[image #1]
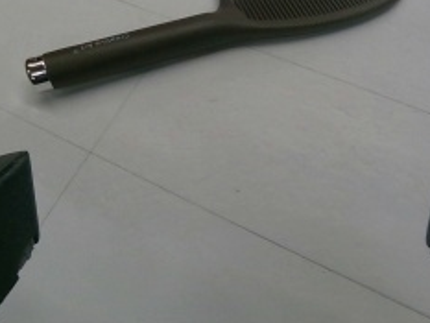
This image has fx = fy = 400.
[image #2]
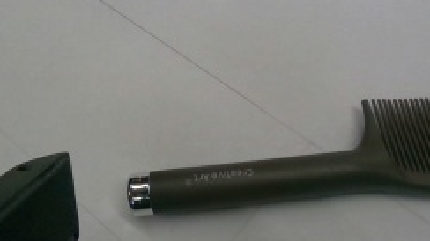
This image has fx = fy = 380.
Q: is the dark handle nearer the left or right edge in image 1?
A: left
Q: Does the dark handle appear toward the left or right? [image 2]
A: right
